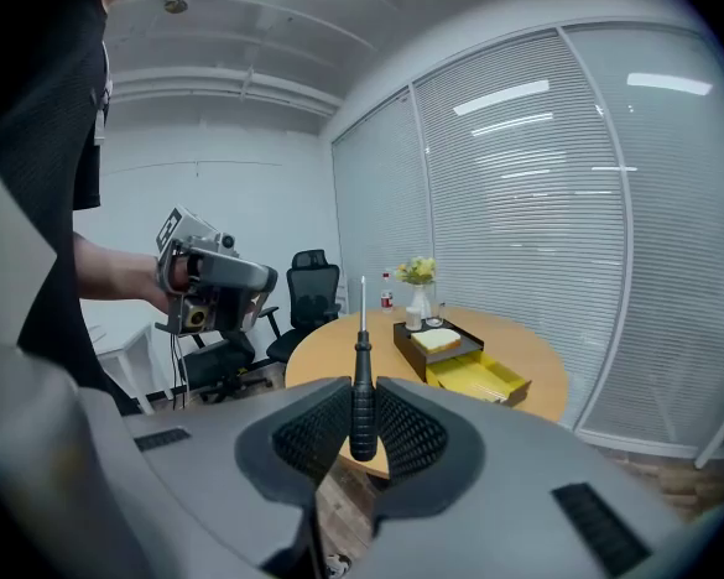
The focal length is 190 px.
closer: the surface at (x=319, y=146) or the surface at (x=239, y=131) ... The surface at (x=239, y=131)
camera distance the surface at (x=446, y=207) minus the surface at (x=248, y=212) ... -56 centimetres
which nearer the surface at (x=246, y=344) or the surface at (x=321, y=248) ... The surface at (x=246, y=344)
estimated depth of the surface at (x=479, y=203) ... 90 centimetres
